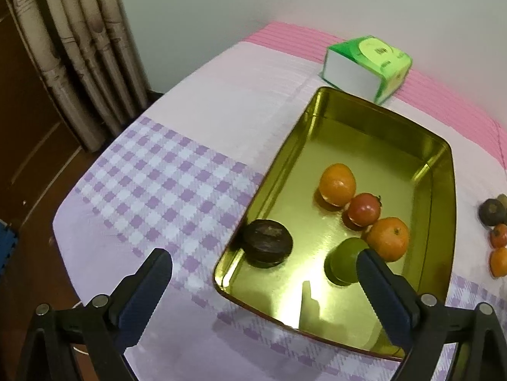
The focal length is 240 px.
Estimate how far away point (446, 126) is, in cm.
30.3
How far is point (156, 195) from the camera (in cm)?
22.8
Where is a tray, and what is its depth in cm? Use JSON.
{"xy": [398, 161], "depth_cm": 25.6}
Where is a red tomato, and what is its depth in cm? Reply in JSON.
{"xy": [364, 208], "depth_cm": 19.7}
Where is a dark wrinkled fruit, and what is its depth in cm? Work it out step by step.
Position in the image: (266, 242)
Edges: (241, 242), (292, 242)
Apparent size = 292 − 241 = 51 px
True size ≈ 4.0 cm
Distance from the camera = focal length × true size ÷ apparent size = 240 × 4.0 ÷ 51 = 18.8 cm
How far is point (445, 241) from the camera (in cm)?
16.7
